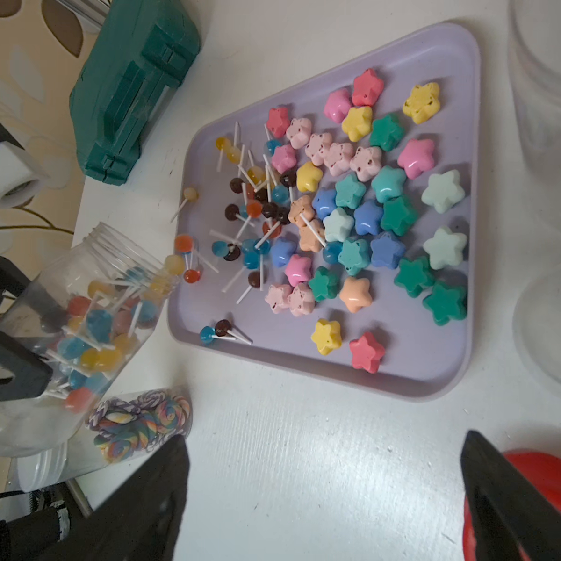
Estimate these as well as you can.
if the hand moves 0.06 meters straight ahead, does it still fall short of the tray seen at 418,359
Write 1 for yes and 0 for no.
1
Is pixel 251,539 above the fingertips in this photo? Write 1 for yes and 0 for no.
0
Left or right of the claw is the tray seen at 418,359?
right
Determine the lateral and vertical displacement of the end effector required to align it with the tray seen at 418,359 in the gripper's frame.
0.061 meters right, 0.042 meters down
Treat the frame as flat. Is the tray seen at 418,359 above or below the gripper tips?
above
